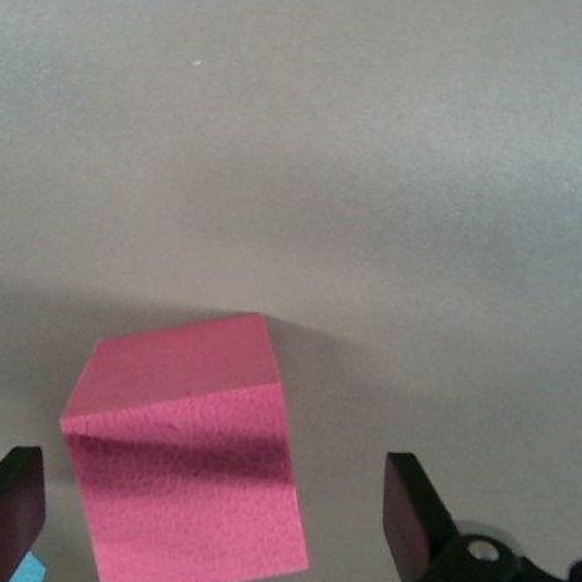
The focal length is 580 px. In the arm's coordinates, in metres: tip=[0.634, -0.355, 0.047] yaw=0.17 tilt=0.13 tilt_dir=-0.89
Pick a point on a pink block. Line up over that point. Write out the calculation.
Pink block: pixel (187, 481)
Spot straight below the gripper: (215, 481)
Error right in the image ≈ -0.007 m
Error up in the image ≈ 0.004 m
Image right, in the arm's axes = (cos(yaw), sin(yaw)) = (cos(0.17), sin(0.17)) = (0.986, 0.169)
Image up, in the arm's axes = (-sin(yaw), cos(yaw)) = (-0.169, 0.986)
Move = error right × image right + error up × image up = -0.007 × (0.986, 0.169) + 0.004 × (-0.169, 0.986) = (-0.008, 0.003) m
New position = tip + move = (0.634, -0.355) + (-0.008, 0.003) = (0.626, -0.352) m
Distance to move = √((-0.008)² + 0.003²) = 0.009 m
Lined up before moving (within 0.02 m)? 0.009 < 0.02, so yes
